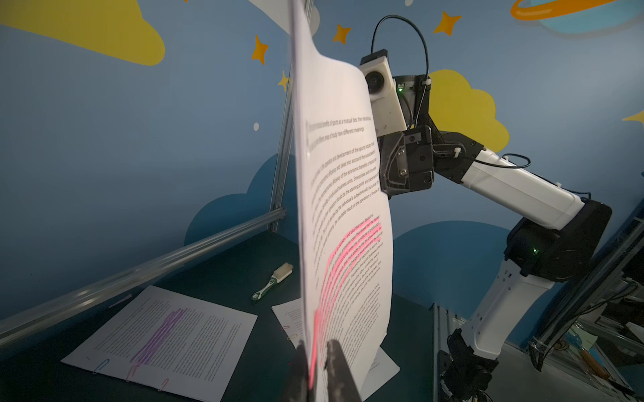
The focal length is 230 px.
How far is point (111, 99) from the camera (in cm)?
39.8
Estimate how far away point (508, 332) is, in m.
0.441
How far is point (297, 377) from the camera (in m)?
0.074
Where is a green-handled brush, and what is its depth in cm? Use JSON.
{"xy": [285, 270], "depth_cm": 73.7}
